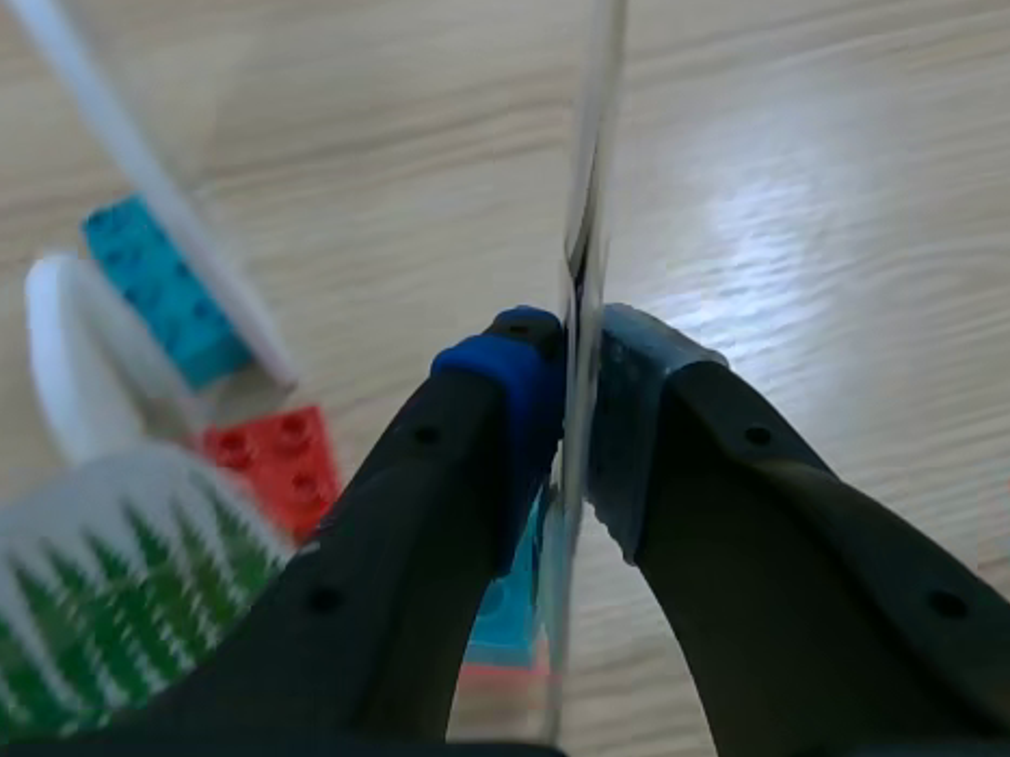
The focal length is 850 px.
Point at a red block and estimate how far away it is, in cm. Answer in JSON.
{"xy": [280, 450], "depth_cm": 22.3}
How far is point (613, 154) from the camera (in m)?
0.292
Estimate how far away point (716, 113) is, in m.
0.298
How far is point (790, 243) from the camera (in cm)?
27.1
